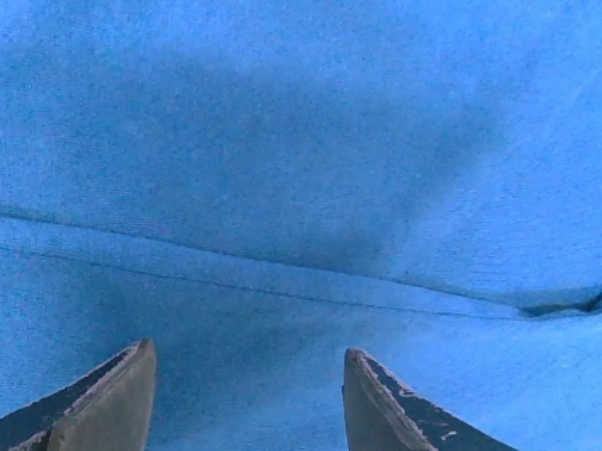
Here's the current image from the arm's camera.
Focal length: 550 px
Question: Which way, and how far, should the hand shift sideways to be centered on the blue cloth at column 263, row 164? Answer in a sentence.
Answer: The arm's lateral step to align the jaws with the blue cloth at column 263, row 164 is 4 millimetres right.

Question: Tell me the distance between the camera and the blue cloth at column 263, row 164. Answer in a sentence.
Answer: Looking through the camera, the blue cloth at column 263, row 164 is about 150 millimetres away.

